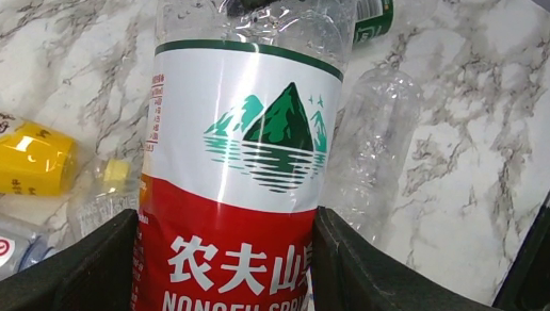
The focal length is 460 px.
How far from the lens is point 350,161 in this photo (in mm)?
439

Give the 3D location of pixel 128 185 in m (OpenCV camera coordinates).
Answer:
(-0.118, 0.024, 0.364)

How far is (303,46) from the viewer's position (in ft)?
0.391

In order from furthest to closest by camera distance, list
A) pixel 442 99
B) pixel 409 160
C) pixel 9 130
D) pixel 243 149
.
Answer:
pixel 442 99
pixel 409 160
pixel 9 130
pixel 243 149

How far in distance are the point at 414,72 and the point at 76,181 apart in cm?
35.3

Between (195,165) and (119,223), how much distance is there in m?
0.028

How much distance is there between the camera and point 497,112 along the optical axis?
1.643ft

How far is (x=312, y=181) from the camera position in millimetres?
127

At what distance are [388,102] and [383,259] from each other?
0.391m

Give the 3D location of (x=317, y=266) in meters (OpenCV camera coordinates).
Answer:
(0.011, 0.030, 0.127)

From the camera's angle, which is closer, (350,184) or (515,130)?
(350,184)

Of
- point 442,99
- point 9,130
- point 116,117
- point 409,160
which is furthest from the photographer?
point 442,99

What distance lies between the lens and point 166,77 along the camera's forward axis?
121 millimetres

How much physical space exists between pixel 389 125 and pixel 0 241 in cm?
35.2

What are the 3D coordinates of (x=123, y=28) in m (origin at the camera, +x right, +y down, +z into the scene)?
(-0.149, -0.124, 0.444)

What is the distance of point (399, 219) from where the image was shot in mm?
425

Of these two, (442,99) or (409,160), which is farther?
(442,99)

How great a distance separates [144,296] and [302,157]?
56 mm

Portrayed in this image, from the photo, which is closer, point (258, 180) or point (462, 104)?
point (258, 180)

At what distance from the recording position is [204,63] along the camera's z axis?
0.378 feet

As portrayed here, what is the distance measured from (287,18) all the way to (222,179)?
0.044 meters

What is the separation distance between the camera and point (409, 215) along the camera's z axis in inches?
16.90

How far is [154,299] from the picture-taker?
0.118 metres
